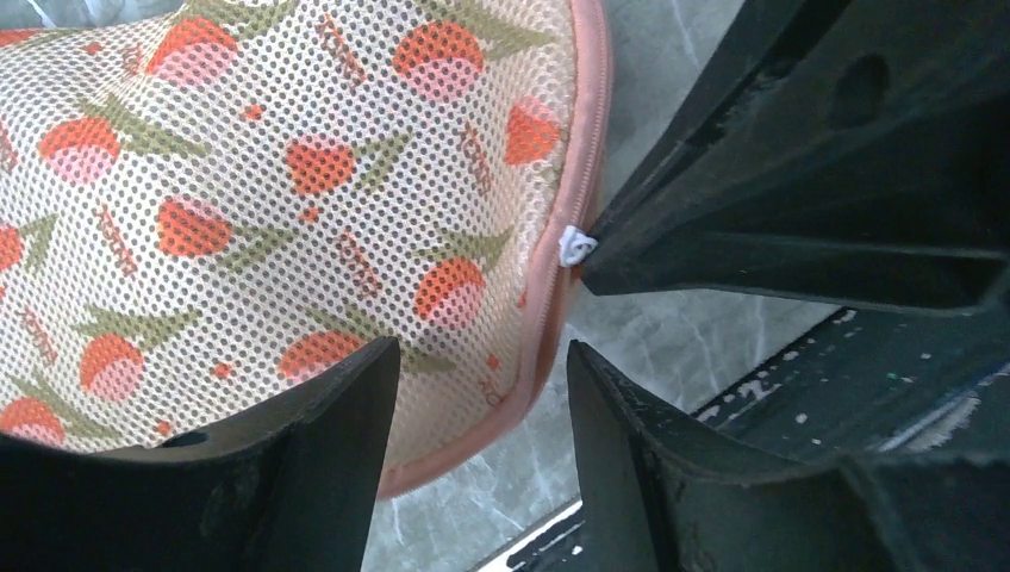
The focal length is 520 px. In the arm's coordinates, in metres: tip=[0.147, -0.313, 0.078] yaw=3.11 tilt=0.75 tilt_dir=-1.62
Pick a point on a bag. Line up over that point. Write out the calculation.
Bag: at (299, 169)
Where the gripper would land: (482, 347)
Error right in the image ≈ -0.057 m
Error up in the image ≈ 0.052 m
Image right, in the arm's axes = (cos(yaw), sin(yaw)) = (cos(3.11), sin(3.11)) = (-1.000, 0.032)
Image up, in the arm's axes = (-sin(yaw), cos(yaw)) = (-0.032, -1.000)
Move = error right × image right + error up × image up = -0.057 × (-1.000, 0.032) + 0.052 × (-0.032, -1.000) = (0.055, -0.054) m
New position = tip + move = (0.147, -0.313) + (0.055, -0.054) = (0.202, -0.367) m
Length of the move = √(0.055² + (-0.054)²) = 0.077 m
Lined up to begin with (within 0.02 m)? 0.077 ≥ 0.02, so no
